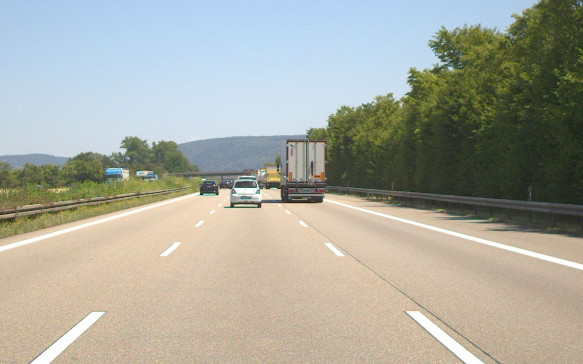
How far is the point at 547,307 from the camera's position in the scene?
17042mm

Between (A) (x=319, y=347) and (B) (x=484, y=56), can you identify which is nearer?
(A) (x=319, y=347)

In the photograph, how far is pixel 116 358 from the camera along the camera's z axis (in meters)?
12.1

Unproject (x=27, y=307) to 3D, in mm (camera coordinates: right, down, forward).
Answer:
(-3085, 1451, 16739)

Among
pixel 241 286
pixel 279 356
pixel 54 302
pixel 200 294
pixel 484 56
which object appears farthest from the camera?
pixel 484 56

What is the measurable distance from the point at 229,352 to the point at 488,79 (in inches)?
2606

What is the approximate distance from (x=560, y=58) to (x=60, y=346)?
4572cm

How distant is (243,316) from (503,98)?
55.4 meters

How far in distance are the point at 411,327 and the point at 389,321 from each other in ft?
1.82

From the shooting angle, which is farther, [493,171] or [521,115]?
[493,171]

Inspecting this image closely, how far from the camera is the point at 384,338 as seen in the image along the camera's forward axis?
13.7 meters

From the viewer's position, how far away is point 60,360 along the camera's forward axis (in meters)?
11.9

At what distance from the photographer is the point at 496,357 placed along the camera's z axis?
40.4 feet

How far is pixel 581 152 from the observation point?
4997 centimetres

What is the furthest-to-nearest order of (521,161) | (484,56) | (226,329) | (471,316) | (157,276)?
(484,56) → (521,161) → (157,276) → (471,316) → (226,329)

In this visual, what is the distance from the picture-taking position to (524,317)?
1578 centimetres

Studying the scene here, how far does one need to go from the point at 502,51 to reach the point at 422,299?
57036 mm

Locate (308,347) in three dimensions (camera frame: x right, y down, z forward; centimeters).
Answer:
(15, 148, 1287)

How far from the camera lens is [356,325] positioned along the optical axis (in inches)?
586

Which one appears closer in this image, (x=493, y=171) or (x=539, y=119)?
(x=539, y=119)

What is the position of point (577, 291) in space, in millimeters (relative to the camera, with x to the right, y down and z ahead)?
(3849, 1465, 19444)

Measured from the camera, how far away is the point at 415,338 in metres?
13.7

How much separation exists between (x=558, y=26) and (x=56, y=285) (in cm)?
4363
